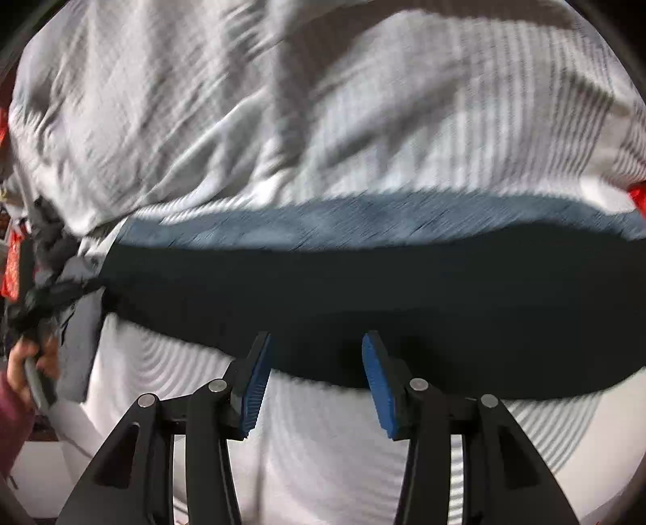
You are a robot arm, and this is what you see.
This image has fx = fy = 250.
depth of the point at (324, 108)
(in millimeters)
around 191 millimeters

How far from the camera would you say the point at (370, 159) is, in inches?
around 8.4 inches

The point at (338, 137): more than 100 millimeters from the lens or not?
yes

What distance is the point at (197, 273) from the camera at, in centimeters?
around 25.9 centimeters

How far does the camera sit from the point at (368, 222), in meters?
around 0.205 meters

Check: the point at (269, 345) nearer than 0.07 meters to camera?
no

